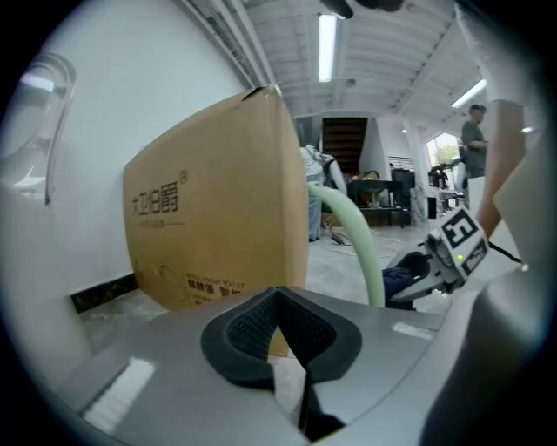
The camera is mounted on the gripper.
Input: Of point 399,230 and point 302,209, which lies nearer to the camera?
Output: point 302,209
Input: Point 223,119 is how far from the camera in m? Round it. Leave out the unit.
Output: 0.2
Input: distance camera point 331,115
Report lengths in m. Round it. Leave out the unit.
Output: 2.4
